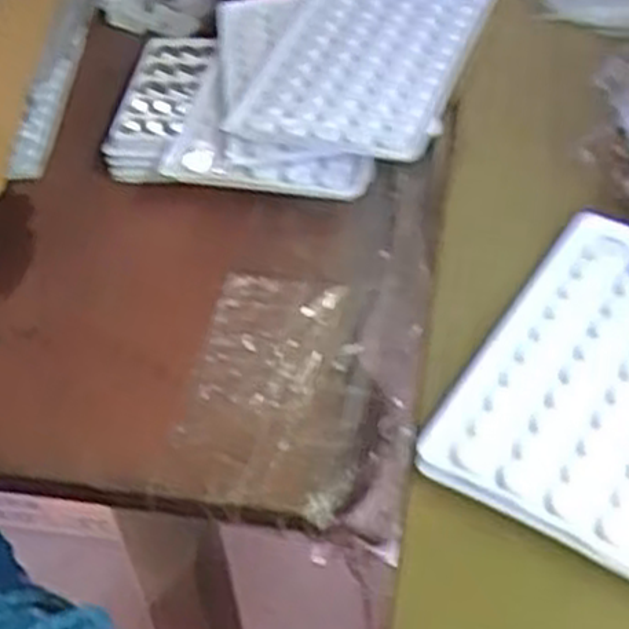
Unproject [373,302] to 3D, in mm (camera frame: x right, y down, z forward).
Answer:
(24, -6, 453)

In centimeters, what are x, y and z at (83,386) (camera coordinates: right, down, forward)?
(-9.5, 2.9, 44.8)

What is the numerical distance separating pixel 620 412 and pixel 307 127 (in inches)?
7.55

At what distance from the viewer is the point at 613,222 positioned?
1.322 feet

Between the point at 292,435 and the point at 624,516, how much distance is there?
0.439 ft

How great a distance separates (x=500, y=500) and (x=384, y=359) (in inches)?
4.21

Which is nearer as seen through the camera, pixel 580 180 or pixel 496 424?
pixel 496 424

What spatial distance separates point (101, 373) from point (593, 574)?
0.717 ft

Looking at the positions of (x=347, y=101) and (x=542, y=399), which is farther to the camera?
(x=347, y=101)

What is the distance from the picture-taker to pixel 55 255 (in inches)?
19.55

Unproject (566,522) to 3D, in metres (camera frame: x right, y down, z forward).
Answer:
(0.073, 0.059, 0.325)

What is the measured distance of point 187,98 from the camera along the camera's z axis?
53.0cm

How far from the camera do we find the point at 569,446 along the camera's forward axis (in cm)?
34.6

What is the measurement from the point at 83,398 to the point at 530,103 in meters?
0.225

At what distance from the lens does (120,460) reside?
0.416 m

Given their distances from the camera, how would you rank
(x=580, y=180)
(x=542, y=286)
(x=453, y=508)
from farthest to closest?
1. (x=580, y=180)
2. (x=542, y=286)
3. (x=453, y=508)

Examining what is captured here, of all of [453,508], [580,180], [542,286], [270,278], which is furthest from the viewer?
[270,278]

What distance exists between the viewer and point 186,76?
53.3 cm

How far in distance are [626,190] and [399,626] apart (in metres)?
0.188

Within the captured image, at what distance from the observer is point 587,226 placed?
0.406 m

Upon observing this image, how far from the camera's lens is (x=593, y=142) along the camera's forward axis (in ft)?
1.403

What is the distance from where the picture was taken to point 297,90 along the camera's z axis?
50.0 centimetres
